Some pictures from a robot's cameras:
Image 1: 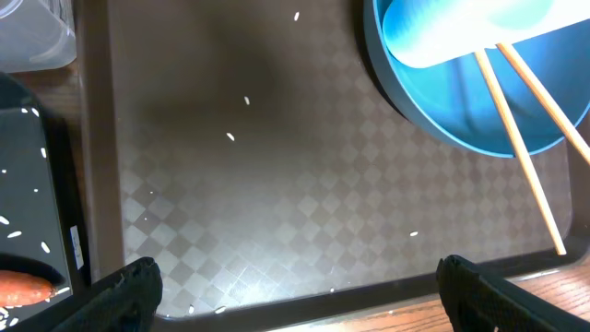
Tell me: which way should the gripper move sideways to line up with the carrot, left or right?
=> left
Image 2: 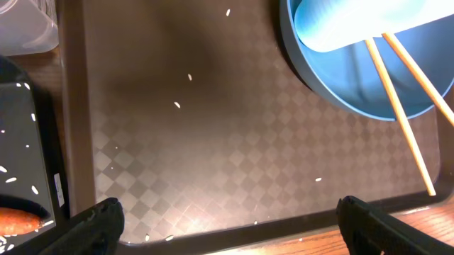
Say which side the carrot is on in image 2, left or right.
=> left
